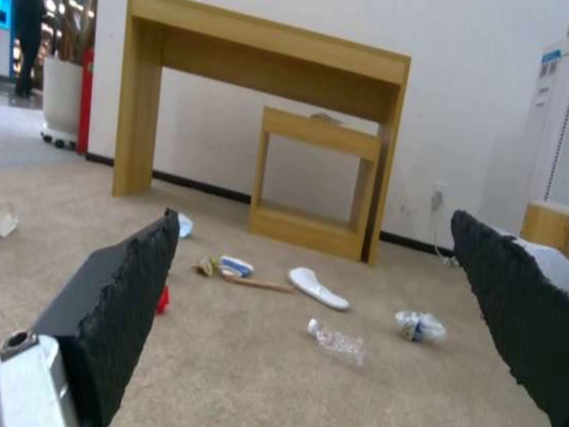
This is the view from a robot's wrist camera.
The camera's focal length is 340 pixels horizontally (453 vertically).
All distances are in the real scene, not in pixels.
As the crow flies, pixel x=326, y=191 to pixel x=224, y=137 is 75.0 cm.
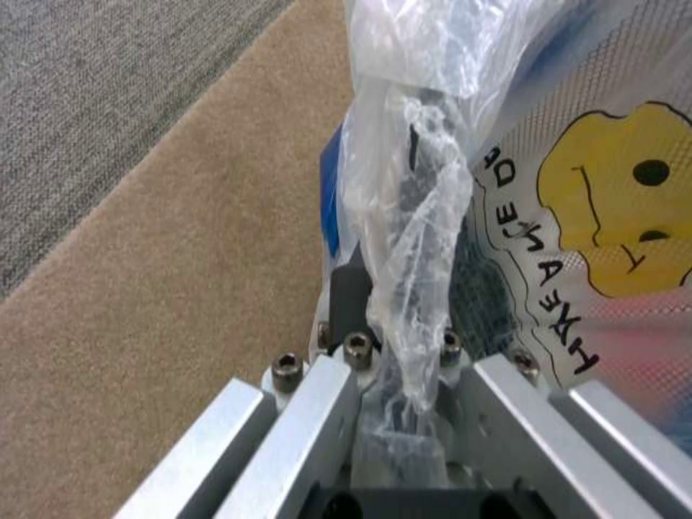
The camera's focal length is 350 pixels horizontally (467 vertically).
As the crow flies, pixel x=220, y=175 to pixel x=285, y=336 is 15.6 cm.
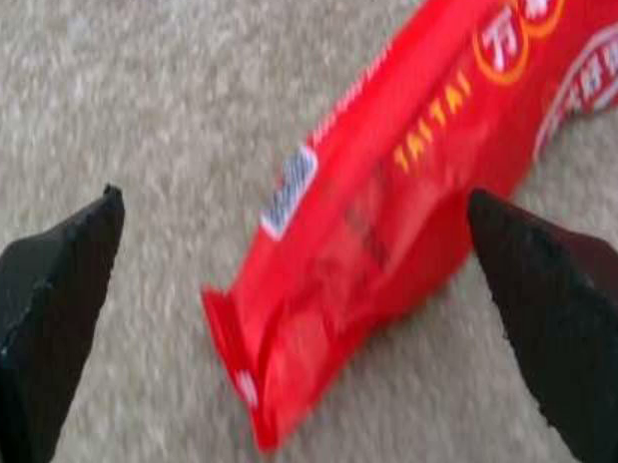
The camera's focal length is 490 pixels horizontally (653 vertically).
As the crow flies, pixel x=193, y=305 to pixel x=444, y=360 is 7.9 cm.
